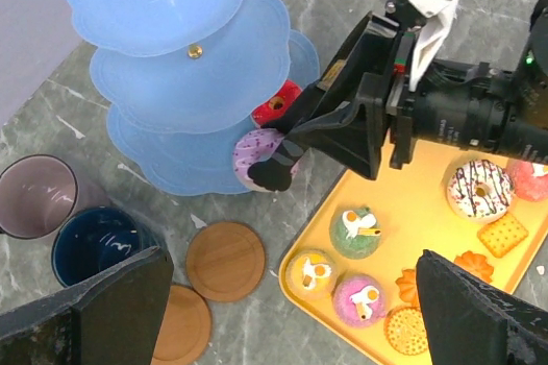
> Sharing only one half of the picture, left or right, which half would mostly show the mauve mug at (42, 191)?
left
> If the right side of the image is trimmed away right up to the gripper, is the mauve mug at (42, 191) removed?
no
> Turning the camera which way, right or left, would succeed in moving the dark-blue mug at (103, 237) toward the centre of the frame?
left
